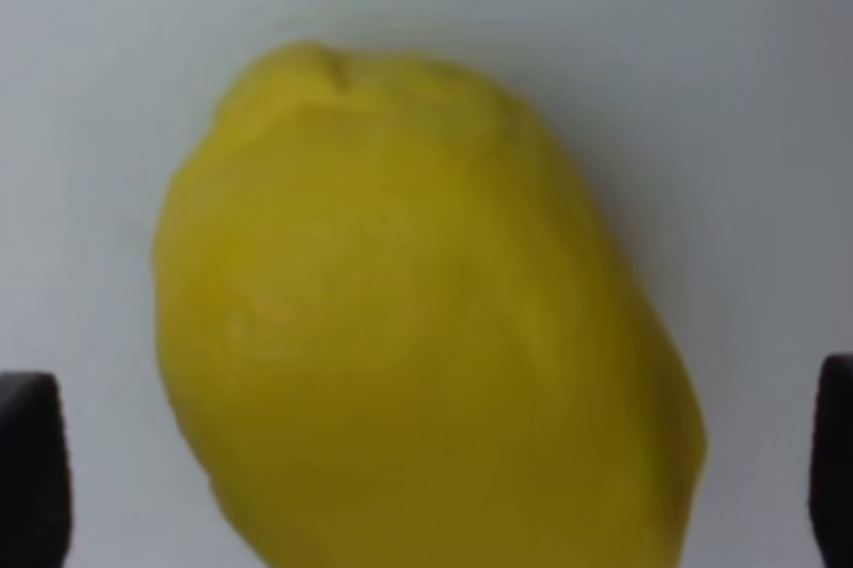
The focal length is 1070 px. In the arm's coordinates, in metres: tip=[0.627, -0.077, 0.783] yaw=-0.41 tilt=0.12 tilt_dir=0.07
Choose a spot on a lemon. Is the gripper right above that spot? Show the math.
Lemon: pixel (422, 367)
Where the gripper would land: (442, 423)
Error right in the picture ≈ -0.003 m
Error up in the picture ≈ 0.010 m
Picture right, in the arm's axes = (cos(yaw), sin(yaw)) = (cos(-0.41), sin(-0.41)) = (0.917, -0.399)
Picture up, in the arm's axes = (-sin(yaw), cos(yaw)) = (0.399, 0.917)
Move = error right × picture right + error up × picture up = -0.003 × (0.917, -0.399) + 0.010 × (0.399, 0.917) = (0.001, 0.010) m
Target = tip + move = (0.627, -0.077) + (0.001, 0.010) = (0.628, -0.067) m
Length of the move = √(0.001² + 0.010²) = 0.010 m
Lined up (within 0.02 m)? 0.010 < 0.02, so yes
